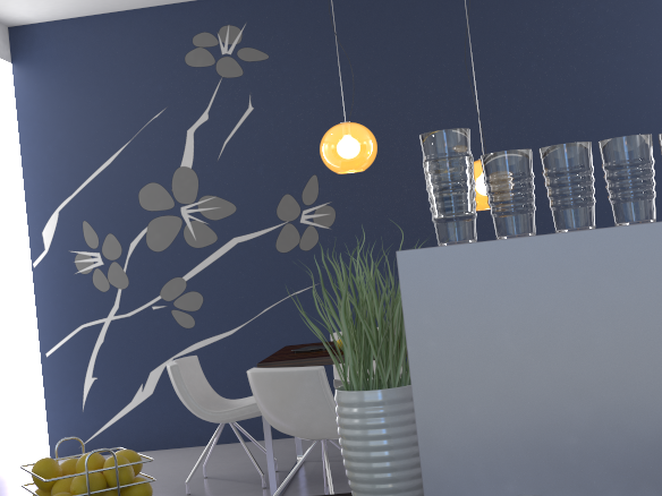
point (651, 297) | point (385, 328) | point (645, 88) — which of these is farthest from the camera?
point (645, 88)

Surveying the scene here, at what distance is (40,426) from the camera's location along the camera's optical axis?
832cm

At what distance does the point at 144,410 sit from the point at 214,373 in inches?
25.1

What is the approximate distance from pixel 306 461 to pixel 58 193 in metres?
3.01

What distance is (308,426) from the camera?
5.09 meters

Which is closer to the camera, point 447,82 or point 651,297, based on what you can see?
point 651,297

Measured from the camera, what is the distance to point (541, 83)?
7.63 metres

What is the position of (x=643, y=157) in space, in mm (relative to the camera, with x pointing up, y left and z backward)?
(121, -418, -1351)

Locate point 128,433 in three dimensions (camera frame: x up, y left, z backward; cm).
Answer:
(-146, 160, -794)

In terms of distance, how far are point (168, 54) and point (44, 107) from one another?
1.09m

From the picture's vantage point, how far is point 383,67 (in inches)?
305

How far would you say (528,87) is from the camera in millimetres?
7641

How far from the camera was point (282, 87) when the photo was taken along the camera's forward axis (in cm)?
783

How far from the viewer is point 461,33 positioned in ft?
25.2

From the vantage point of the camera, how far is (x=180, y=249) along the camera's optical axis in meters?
7.90

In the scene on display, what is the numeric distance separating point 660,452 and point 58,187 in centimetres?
721

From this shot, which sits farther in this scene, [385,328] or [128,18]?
[128,18]

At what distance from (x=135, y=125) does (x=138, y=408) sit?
7.35 ft

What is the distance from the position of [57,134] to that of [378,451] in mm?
7007

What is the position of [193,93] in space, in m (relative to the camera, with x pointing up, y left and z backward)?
(1.22, 1.09, -7.90)

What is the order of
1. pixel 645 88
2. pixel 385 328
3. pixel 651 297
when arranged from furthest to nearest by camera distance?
1. pixel 645 88
2. pixel 385 328
3. pixel 651 297

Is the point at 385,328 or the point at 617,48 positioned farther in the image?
the point at 617,48

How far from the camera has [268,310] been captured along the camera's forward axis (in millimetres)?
7828
